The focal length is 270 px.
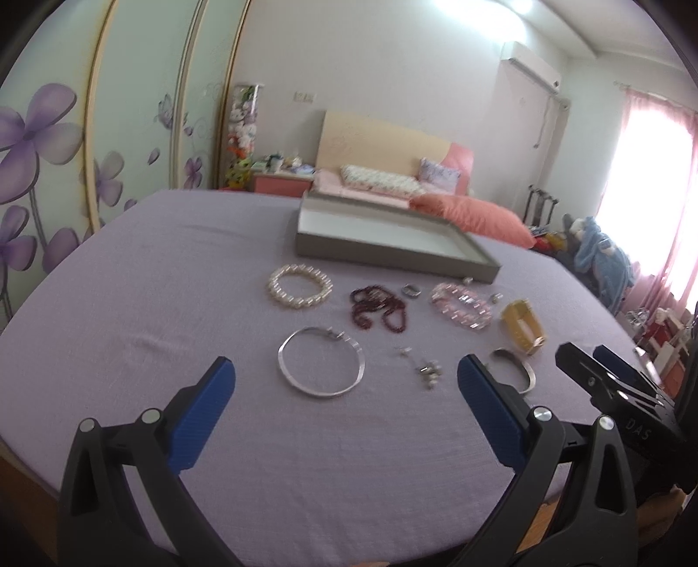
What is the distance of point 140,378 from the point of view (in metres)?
0.152

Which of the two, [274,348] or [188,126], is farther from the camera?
[188,126]

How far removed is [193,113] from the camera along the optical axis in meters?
1.252

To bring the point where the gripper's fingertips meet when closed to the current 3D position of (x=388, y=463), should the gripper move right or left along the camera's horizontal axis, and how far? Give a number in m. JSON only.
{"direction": "right", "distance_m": 0.027}

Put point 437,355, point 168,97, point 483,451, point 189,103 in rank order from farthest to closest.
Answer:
point 189,103
point 168,97
point 437,355
point 483,451

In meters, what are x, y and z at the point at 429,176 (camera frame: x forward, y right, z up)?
(2.182, 0.732, 0.963)

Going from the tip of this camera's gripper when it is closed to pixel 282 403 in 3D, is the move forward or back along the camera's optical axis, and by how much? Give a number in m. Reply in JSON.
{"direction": "forward", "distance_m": 0.043}

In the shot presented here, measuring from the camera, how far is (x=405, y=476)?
143 millimetres

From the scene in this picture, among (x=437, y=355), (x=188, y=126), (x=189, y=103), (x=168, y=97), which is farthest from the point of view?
(x=188, y=126)

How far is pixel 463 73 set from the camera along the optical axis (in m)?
1.781

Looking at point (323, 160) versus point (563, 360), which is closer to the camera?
point (563, 360)

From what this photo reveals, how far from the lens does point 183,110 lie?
3.568 feet

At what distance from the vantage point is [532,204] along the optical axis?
88.01 inches

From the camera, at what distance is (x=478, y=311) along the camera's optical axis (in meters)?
0.328

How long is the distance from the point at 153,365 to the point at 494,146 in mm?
3068

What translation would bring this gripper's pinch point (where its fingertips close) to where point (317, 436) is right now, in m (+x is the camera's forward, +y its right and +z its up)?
(0.028, -0.020, -0.067)

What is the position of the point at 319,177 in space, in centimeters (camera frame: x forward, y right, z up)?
(196.7, -21.7, 83.7)

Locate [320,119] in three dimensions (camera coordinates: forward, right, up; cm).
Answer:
(196.8, -23.3, 140.5)

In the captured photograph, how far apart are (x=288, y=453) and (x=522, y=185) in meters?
3.412

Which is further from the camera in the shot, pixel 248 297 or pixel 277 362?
pixel 248 297

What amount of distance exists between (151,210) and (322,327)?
1.354 feet

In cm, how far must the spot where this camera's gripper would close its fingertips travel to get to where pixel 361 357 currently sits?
10.1

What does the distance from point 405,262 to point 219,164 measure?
2256 mm

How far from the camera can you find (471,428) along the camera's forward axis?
0.180 m

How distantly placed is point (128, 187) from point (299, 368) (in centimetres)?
126.7

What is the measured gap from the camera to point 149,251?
285 mm

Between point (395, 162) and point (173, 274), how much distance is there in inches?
90.61
